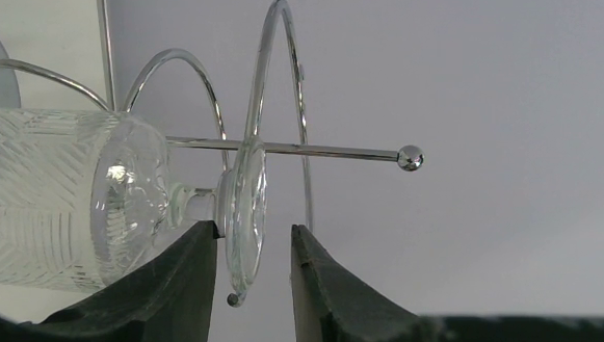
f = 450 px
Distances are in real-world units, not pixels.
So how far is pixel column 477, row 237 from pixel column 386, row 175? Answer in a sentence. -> The 3D distance between pixel column 477, row 237 and pixel column 386, row 175 comes to 15.1 cm.
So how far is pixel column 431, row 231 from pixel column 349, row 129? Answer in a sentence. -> The 3D distance between pixel column 431, row 231 and pixel column 349, row 129 comes to 17.6 cm.
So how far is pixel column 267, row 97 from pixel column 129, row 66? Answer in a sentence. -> The 3D distance between pixel column 267, row 97 and pixel column 129, row 66 comes to 18.2 cm.
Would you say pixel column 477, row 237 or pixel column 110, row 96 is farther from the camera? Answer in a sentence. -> Out of pixel column 477, row 237 and pixel column 110, row 96, the one further from the camera is pixel column 477, row 237.
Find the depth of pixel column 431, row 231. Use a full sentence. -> The distance between the camera and pixel column 431, row 231 comes out to 60.5 cm.
